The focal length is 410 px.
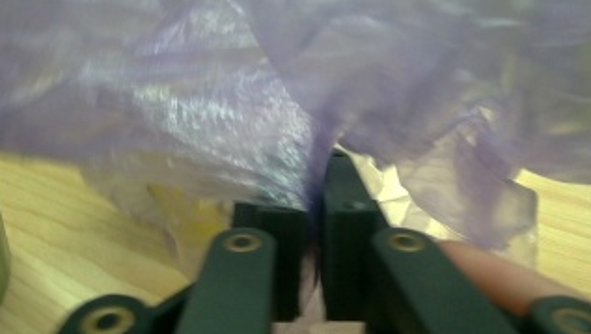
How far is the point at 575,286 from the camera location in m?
0.259

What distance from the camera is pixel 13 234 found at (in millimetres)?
228

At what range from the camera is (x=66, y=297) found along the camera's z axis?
201 millimetres

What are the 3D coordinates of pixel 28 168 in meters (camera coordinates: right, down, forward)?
(-0.189, 0.001, 0.273)

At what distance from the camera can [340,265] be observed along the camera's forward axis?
0.081 metres

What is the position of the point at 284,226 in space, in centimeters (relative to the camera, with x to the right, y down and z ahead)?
(-0.2, 1.2, 8.3)

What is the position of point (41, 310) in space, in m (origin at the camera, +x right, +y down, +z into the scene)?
(-0.126, 0.071, 0.194)

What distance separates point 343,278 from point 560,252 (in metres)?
0.260

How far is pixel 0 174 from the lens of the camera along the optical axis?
0.265m

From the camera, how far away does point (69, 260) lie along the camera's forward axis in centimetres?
22.0

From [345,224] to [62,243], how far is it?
0.688 ft

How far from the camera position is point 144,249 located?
0.234 meters

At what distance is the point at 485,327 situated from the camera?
5.3cm

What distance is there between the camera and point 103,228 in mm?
241
